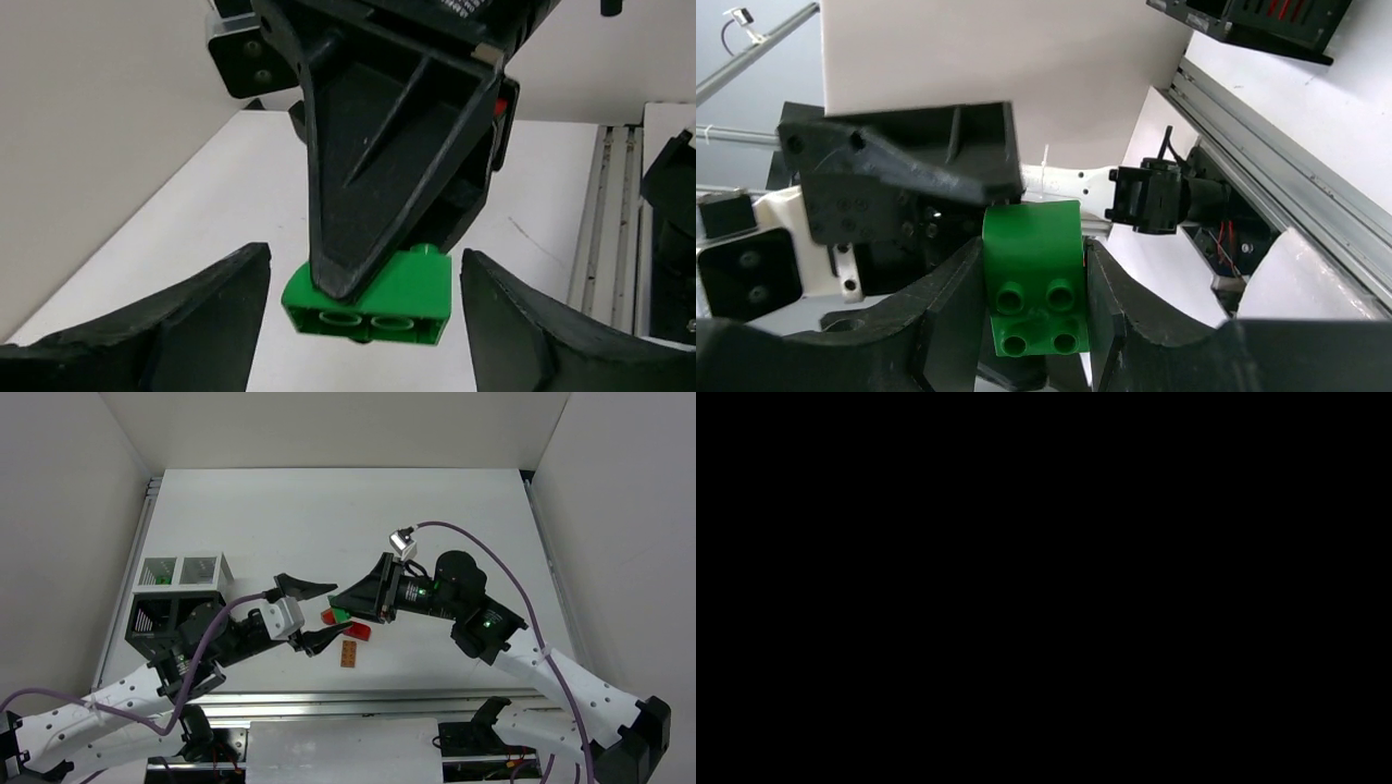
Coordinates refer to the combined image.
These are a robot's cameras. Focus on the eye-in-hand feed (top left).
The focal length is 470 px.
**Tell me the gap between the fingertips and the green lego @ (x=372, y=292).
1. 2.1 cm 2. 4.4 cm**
1.

